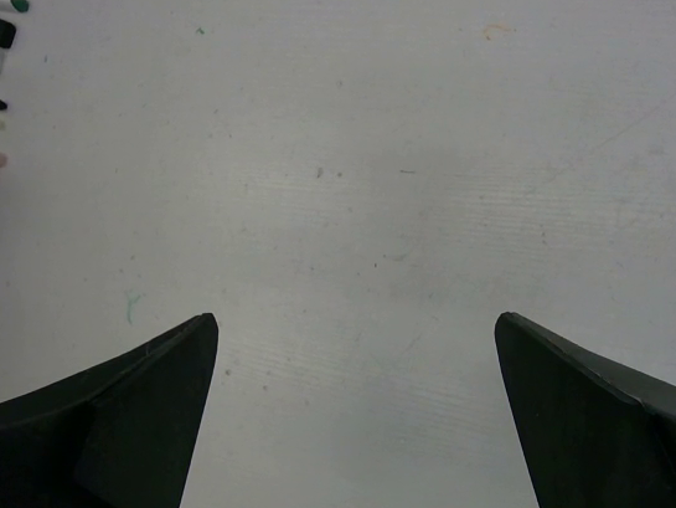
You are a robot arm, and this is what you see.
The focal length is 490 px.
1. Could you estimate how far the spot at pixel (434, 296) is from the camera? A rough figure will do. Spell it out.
thirty-two centimetres
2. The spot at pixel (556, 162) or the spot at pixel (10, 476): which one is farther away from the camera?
the spot at pixel (556, 162)
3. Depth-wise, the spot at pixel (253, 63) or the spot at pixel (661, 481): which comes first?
the spot at pixel (661, 481)
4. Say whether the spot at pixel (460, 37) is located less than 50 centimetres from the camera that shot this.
yes
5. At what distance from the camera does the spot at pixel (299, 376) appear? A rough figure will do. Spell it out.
thirty-four centimetres
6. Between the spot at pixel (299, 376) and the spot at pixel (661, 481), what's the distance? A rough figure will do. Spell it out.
twenty-nine centimetres
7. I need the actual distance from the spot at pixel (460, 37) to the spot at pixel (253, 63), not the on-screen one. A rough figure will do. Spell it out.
fifteen centimetres
